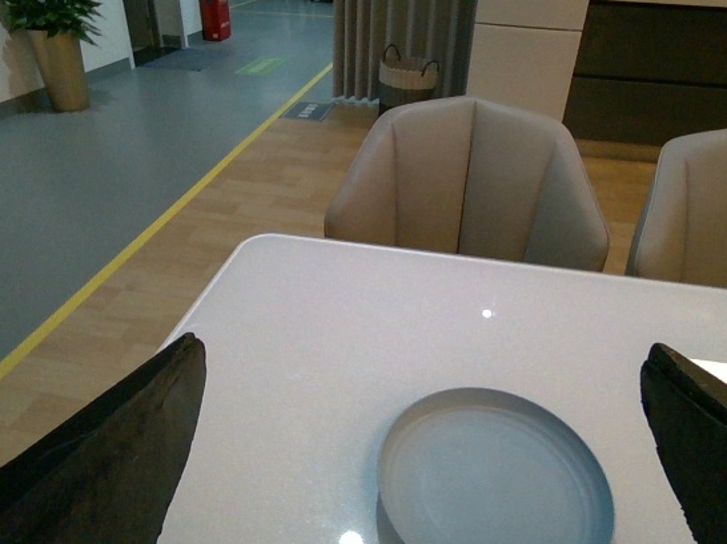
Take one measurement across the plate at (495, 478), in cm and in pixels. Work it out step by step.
Real size ≈ 19.8 cm
Opposite edges: (378, 472), (602, 472)
Size in the image = 602 - 378 = 224 px
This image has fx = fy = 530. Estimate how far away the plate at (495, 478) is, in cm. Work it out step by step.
Distance from the camera = focal length * real size / size in the image = 530 * 19.8 / 224 = 46.8 cm
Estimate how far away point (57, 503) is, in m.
0.061
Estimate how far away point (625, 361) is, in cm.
62.8
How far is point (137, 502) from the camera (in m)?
0.078
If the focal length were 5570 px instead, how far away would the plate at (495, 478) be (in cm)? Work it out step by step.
Distance from the camera = focal length * real size / size in the image = 5570 * 19.8 / 224 = 492.3 cm
